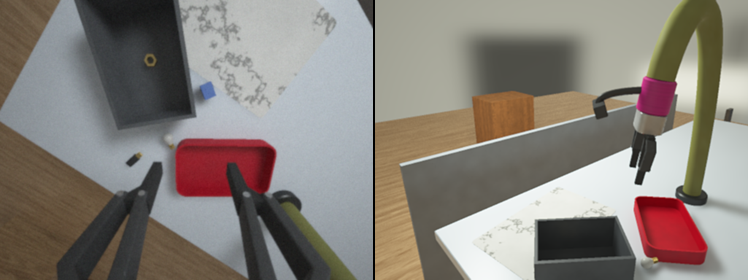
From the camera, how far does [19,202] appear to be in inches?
53.36

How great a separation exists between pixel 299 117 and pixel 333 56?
127 millimetres

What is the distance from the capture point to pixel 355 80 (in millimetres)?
286

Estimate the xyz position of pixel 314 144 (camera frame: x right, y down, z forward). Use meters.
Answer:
(0.301, 0.010, 0.337)

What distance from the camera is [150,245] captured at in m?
1.519

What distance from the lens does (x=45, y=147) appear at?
1.155 feet

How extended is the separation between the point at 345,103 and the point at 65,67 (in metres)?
0.575

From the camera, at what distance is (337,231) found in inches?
16.93

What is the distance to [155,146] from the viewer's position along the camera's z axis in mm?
346

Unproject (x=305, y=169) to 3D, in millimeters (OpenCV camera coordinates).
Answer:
(297, 74, 360)

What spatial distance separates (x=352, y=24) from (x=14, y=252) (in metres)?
2.165

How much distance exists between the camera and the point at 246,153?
13.57 inches

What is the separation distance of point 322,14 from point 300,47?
0.196ft

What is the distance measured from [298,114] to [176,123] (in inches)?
10.59

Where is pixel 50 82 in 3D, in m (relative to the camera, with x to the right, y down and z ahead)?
(-0.263, -0.112, 0.304)

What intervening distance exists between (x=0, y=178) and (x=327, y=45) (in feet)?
6.747

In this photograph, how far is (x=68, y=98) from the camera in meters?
0.314

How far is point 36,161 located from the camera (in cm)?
121.6
